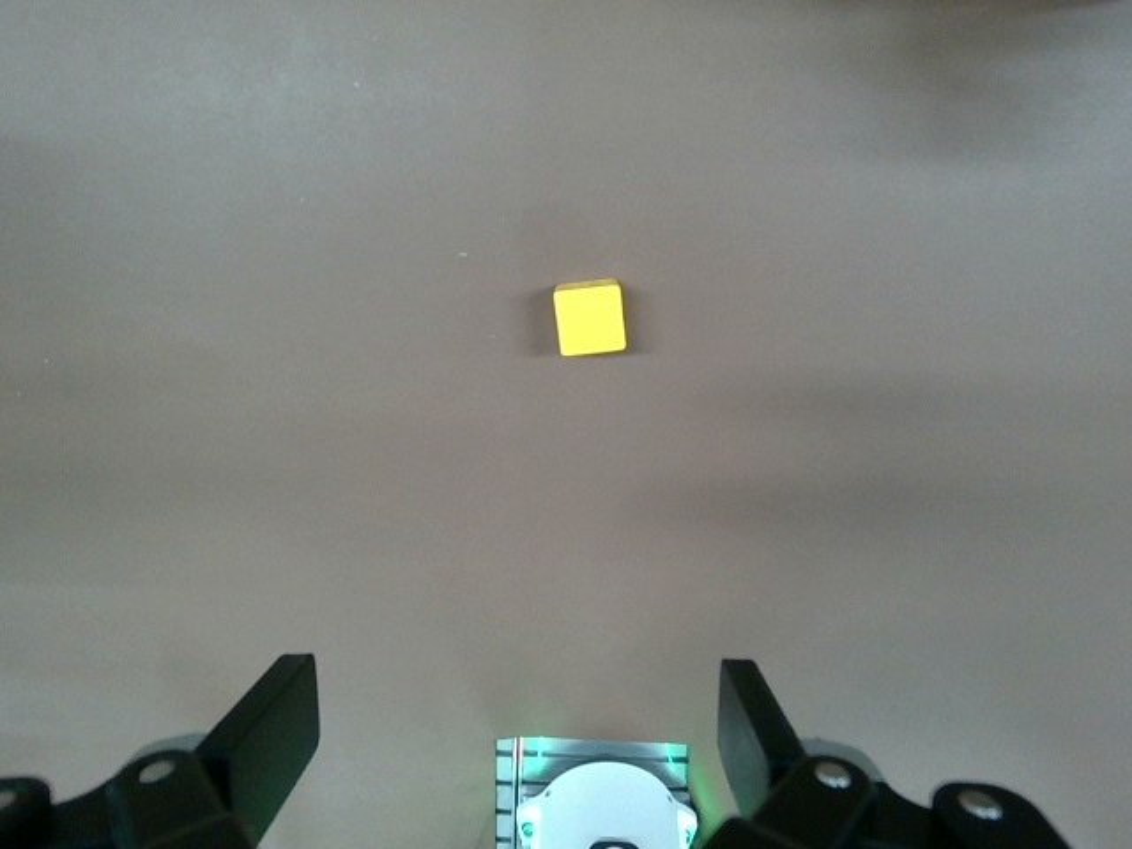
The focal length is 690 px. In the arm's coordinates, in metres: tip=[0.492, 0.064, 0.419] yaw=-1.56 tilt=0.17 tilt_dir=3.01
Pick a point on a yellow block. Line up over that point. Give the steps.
Yellow block: pixel (588, 308)
Going straight down, the gripper lands at: (563, 357)
Error right in the image: about 0.020 m
Error up in the image: about 0.046 m
Image right, in the arm's axes = (cos(yaw), sin(yaw)) = (cos(-1.56), sin(-1.56)) = (0.011, -1.000)
Image up, in the arm's axes = (-sin(yaw), cos(yaw)) = (1.000, 0.011)
Move = error right * image right + error up * image up = 0.020 * (0.011, -1.000) + 0.046 * (1.000, 0.011) = (0.046, -0.019) m
Target = tip + move = (0.492, 0.064) + (0.046, -0.019) = (0.538, 0.045) m
Distance to move = sqrt(0.046^2 + (-0.019)^2) = 0.050 m
Lined up to begin with (within 0.02 m)? 0.050 >= 0.02, so no
